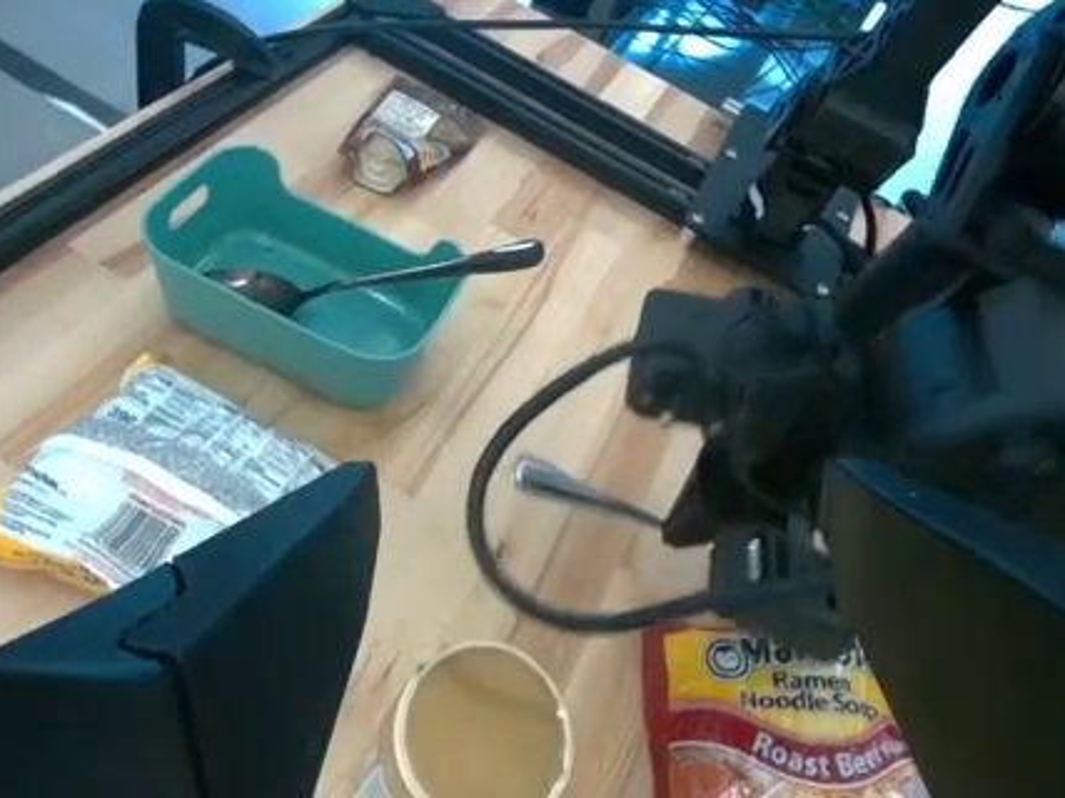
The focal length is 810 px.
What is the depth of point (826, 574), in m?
0.285
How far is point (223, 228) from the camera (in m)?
0.466
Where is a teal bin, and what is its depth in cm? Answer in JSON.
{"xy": [228, 223], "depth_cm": 46.7}
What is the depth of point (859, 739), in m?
0.355
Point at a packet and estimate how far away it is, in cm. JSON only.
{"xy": [168, 465], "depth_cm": 33.7}
